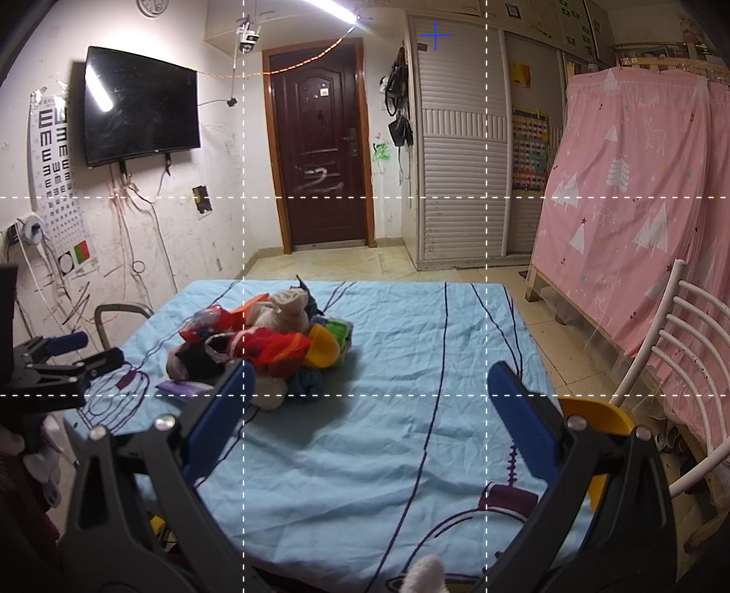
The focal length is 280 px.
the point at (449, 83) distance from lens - 1.55 m
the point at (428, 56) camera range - 1.45 m
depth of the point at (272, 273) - 2.35 m
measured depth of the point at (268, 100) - 2.03 m
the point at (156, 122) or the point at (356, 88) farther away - the point at (356, 88)
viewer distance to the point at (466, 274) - 2.12 m
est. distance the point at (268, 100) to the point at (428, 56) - 1.45 m
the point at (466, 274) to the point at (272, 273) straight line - 1.62 m
